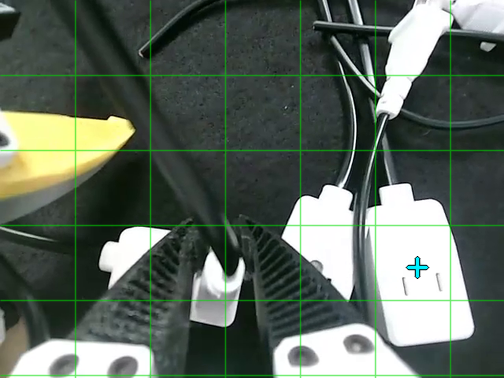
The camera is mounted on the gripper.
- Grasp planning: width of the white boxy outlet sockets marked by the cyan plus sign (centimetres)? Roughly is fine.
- 3 centimetres
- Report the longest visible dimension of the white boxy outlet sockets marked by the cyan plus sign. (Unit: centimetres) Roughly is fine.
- 6 centimetres
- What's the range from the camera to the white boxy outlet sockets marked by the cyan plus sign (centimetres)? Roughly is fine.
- 13 centimetres
